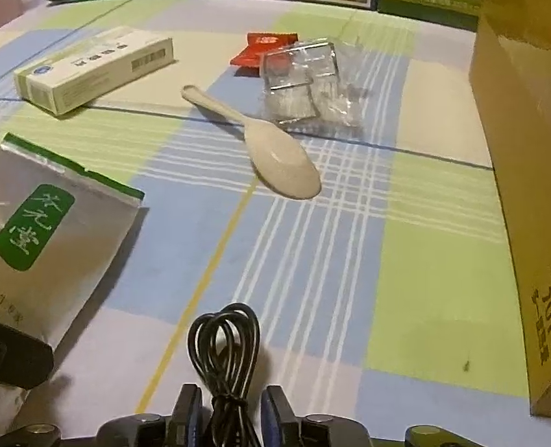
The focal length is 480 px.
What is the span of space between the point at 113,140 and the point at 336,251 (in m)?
0.170

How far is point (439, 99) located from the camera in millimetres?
372

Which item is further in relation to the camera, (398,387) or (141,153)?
(141,153)

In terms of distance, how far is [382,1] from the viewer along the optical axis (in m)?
0.540

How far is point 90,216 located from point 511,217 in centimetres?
21.4

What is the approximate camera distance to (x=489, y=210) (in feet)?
0.877

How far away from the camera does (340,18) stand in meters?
0.523

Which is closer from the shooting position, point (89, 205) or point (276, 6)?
point (89, 205)

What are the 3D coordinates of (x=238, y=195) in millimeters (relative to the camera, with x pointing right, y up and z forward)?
(-20, 15, 266)

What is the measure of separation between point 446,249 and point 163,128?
0.197 m

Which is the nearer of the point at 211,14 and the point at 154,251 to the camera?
the point at 154,251

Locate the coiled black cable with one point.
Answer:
[230, 350]

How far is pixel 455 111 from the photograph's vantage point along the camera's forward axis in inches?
14.19

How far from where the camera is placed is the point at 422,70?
16.40 inches

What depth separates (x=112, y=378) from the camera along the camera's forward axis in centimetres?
17.2

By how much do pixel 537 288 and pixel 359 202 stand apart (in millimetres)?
109

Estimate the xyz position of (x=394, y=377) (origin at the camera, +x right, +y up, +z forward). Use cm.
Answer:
(4.7, -5.8, 17.9)

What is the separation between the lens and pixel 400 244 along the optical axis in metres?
0.240
